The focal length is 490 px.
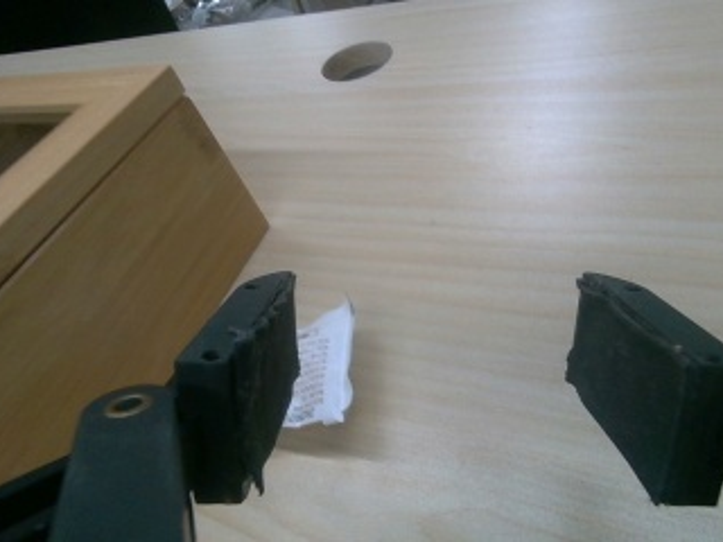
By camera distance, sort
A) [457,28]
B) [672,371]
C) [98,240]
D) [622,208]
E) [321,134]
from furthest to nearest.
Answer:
[457,28] > [321,134] > [622,208] > [98,240] > [672,371]

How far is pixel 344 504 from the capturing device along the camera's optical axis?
0.501 ft

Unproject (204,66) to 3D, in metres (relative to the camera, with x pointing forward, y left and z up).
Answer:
(0.402, 0.126, 0.165)

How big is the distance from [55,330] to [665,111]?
26.2 cm

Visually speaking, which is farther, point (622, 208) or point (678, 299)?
point (622, 208)

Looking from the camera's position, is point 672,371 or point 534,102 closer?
point 672,371

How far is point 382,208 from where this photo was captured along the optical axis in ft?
0.761

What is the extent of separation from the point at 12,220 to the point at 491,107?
21.7cm

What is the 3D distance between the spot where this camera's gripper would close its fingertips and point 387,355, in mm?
74

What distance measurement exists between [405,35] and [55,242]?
0.270m

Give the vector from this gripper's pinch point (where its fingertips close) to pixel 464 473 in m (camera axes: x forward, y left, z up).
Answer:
(0.036, -0.016, -0.055)

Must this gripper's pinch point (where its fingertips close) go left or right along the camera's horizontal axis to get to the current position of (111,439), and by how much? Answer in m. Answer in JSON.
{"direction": "left", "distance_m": 0.045}

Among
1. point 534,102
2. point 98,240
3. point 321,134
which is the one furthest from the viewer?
point 321,134

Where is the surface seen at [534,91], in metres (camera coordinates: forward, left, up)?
(0.257, -0.093, 0.096)

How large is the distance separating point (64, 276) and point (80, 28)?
126.2 centimetres

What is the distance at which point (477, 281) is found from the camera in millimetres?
190

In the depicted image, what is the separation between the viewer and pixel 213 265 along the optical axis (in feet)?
0.705

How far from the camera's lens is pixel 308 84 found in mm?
332

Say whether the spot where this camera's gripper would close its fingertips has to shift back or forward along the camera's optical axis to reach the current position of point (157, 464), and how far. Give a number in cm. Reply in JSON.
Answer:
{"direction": "back", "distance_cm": 5.6}

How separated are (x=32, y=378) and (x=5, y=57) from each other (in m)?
0.585

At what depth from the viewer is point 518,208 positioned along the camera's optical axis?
20.8 cm

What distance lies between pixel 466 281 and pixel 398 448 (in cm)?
6.9

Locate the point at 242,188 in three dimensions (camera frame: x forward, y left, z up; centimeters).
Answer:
(22.5, 5.3, 3.7)

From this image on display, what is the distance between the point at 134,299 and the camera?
18.2 centimetres

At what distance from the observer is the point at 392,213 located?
0.229 m

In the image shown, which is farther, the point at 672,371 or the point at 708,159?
the point at 708,159

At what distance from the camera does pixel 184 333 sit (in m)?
0.204
